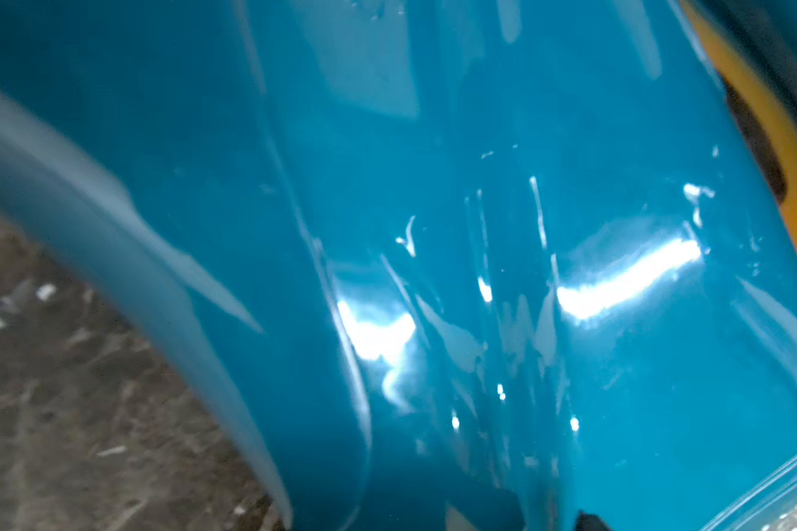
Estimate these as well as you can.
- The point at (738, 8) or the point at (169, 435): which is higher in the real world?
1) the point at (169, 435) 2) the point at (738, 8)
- 2
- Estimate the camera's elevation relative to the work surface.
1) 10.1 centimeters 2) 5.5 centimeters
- 1
